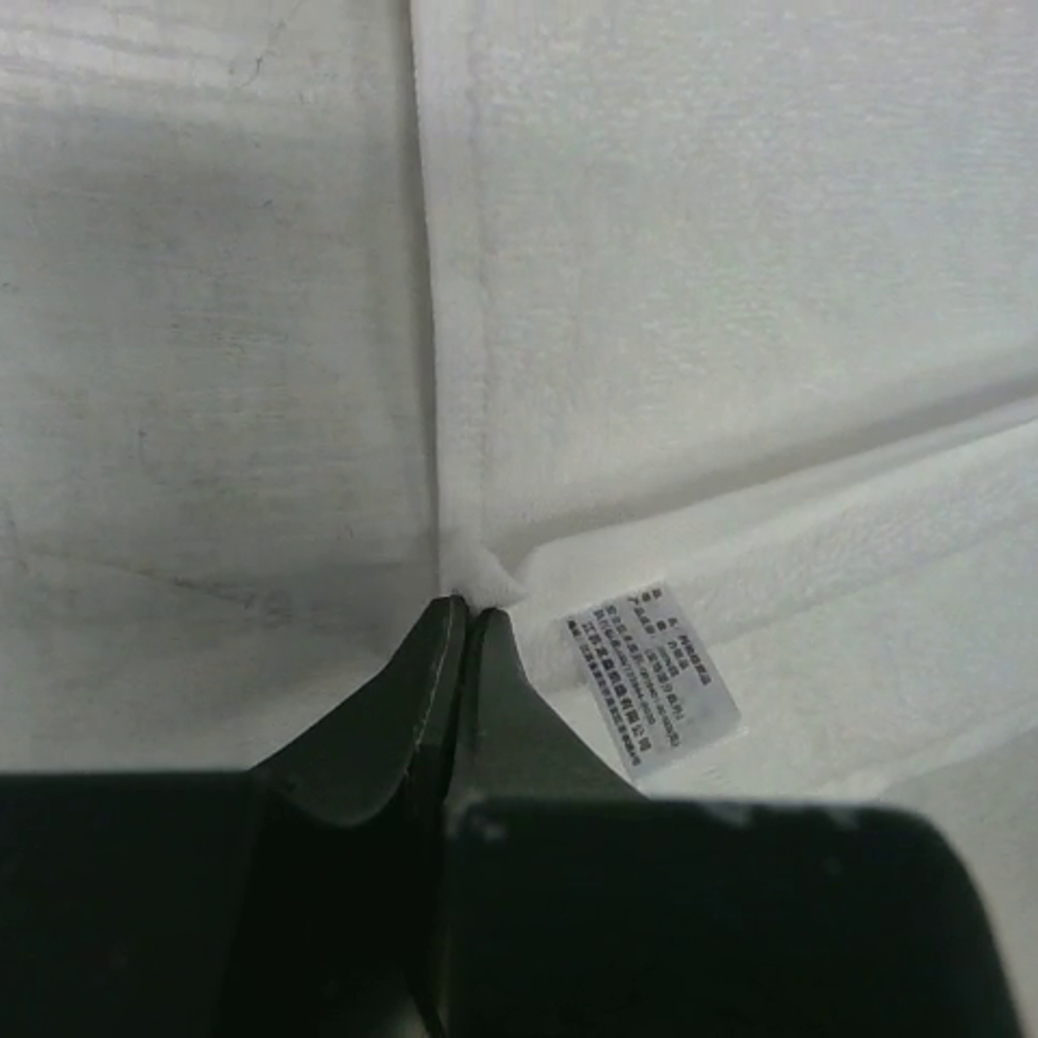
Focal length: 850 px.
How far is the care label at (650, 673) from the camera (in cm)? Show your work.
Real span ≈ 3.6 cm
Edge pixels: (616, 599), (689, 754)
Apparent span = √((689 - 616)² + (754 - 599)²) = 171 px
Depth = focal length × real span / apparent span = 850 × 3.6 / 171 = 17.9 cm
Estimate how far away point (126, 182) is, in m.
0.124
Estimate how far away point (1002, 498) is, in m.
0.231
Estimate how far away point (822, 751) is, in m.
0.237
